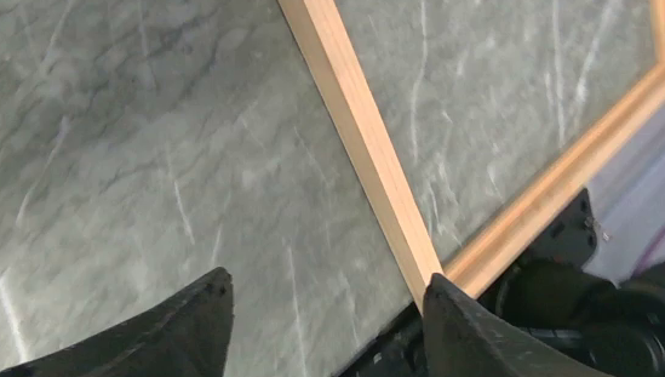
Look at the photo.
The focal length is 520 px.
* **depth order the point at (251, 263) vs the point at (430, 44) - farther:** the point at (430, 44)
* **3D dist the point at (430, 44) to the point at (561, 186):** 0.154 m
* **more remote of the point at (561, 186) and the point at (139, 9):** the point at (561, 186)
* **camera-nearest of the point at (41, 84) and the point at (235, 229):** the point at (41, 84)
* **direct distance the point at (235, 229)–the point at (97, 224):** 0.062 m
